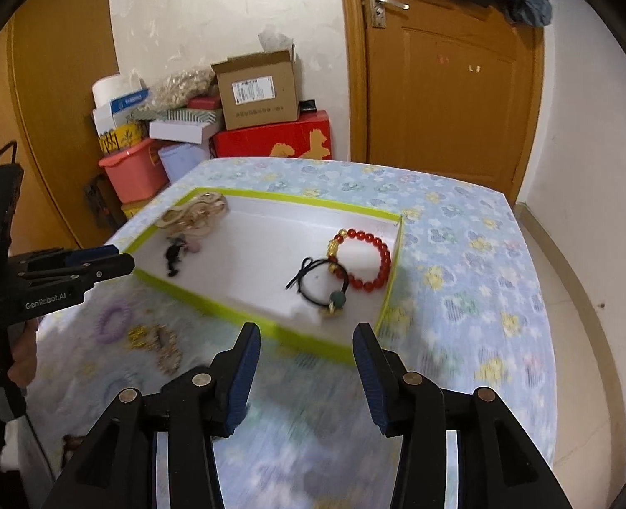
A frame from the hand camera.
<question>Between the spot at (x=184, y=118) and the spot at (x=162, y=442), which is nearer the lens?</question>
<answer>the spot at (x=162, y=442)</answer>
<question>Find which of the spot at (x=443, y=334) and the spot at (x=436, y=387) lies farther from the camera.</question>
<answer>the spot at (x=443, y=334)</answer>
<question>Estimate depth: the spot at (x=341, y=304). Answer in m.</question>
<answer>0.197 meters</answer>
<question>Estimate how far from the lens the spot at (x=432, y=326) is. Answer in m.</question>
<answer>0.188 meters</answer>
